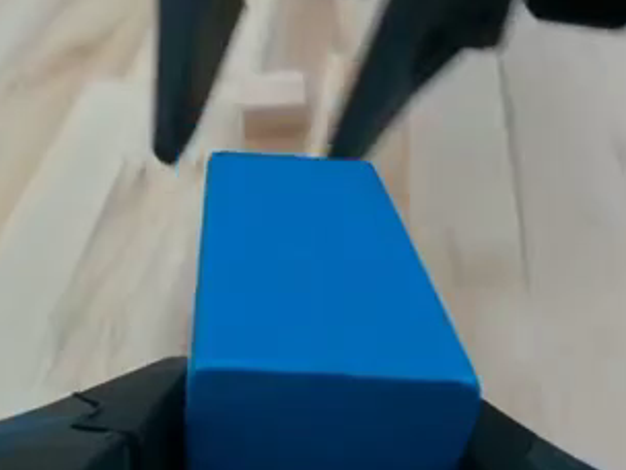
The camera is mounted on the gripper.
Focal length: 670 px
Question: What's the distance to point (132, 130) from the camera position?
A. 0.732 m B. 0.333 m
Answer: B

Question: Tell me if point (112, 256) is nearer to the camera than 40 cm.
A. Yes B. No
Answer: A

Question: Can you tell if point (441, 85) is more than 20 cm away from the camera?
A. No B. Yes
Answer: B

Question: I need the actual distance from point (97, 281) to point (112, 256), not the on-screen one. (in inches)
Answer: 0.6 in

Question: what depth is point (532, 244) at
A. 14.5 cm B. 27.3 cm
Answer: B

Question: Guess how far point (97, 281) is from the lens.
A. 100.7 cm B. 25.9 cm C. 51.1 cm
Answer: B

